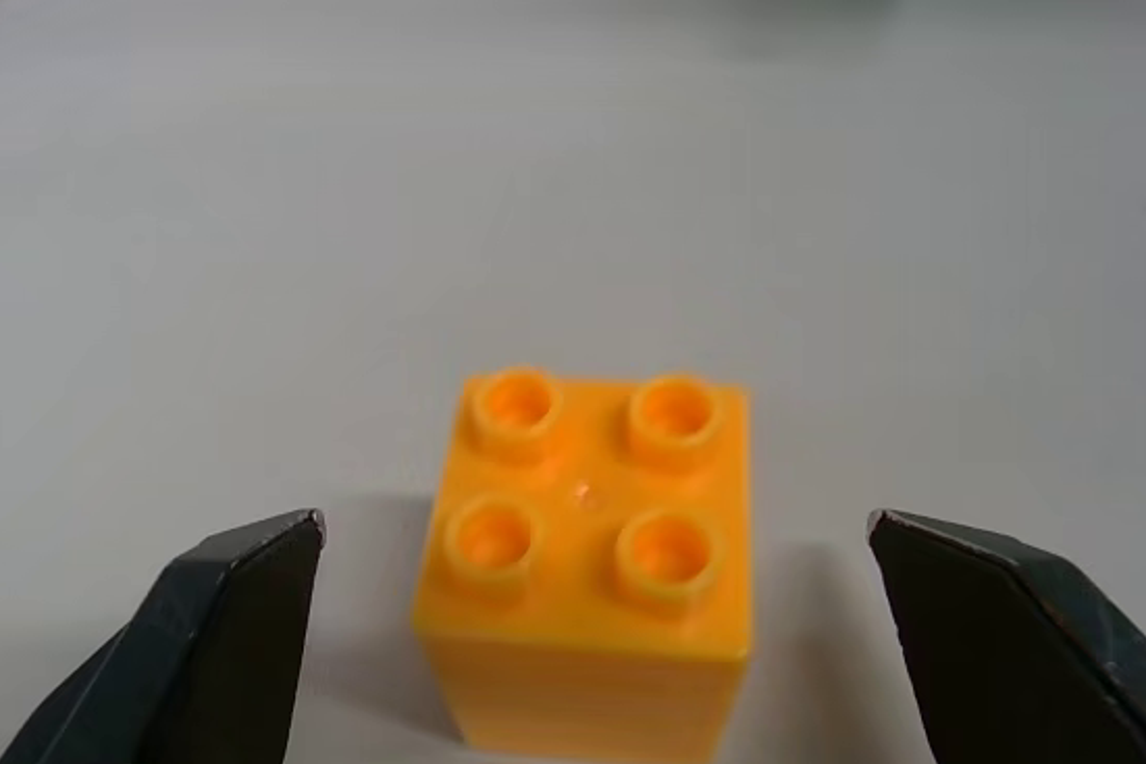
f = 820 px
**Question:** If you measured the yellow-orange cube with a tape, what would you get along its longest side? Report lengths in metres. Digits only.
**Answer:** 0.043

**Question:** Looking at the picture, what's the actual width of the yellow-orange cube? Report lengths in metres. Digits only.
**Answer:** 0.030

